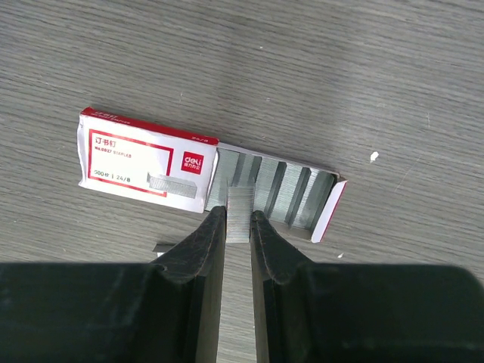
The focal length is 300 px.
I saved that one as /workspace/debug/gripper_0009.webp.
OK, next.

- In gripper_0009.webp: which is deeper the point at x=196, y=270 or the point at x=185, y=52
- The point at x=185, y=52
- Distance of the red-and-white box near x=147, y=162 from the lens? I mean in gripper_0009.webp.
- 148 millimetres
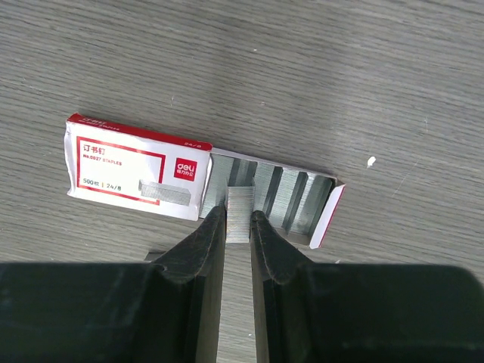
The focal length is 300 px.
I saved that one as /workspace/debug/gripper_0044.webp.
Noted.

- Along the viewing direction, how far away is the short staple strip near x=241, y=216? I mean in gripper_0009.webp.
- 142 millimetres
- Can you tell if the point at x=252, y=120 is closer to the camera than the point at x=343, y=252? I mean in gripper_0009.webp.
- Yes
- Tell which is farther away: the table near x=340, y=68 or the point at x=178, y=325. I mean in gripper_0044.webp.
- The table near x=340, y=68
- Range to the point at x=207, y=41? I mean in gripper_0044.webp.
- 131 millimetres
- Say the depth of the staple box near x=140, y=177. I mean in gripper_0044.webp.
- 144 millimetres
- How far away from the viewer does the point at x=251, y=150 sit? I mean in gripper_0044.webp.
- 148 millimetres
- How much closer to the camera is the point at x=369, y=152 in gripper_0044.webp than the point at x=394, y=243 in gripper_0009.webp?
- 23 millimetres
